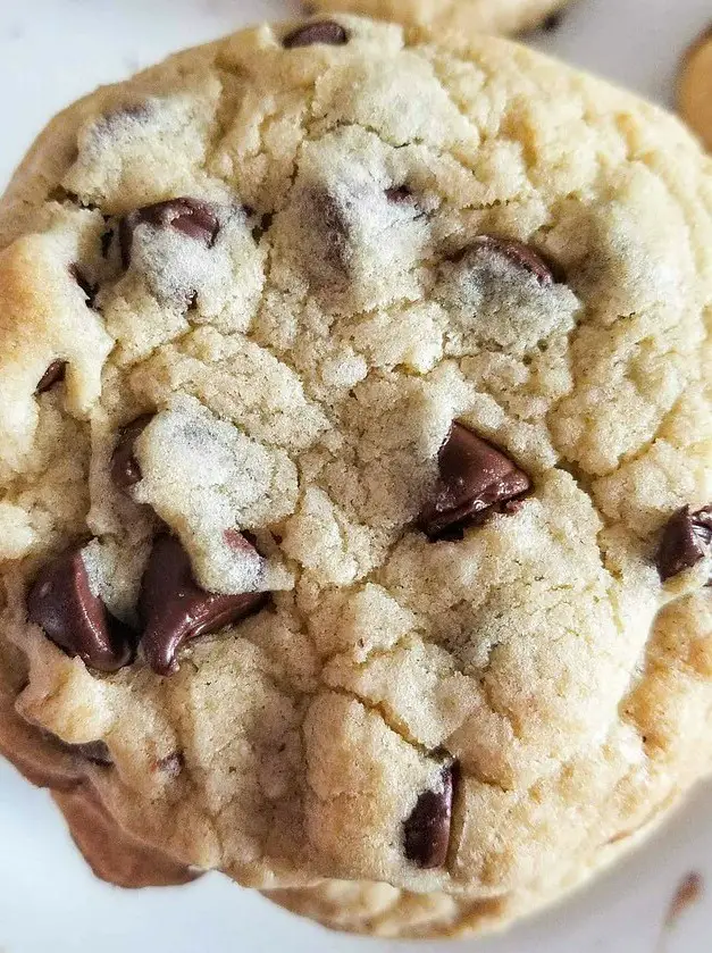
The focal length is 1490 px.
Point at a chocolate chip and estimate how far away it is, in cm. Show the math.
Position in the image: (182, 605)
Edges: (169, 674), (177, 540)
Size in pixels = √((177 - 169)² + (674 - 540)²) = 134 px
Real size ≈ 1.2 cm
Depth = focal length · real size / size in pixels = 1490 · 1.2 / 134 = 13.3 cm
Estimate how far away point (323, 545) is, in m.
0.14
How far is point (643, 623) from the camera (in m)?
0.13
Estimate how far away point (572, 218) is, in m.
0.14
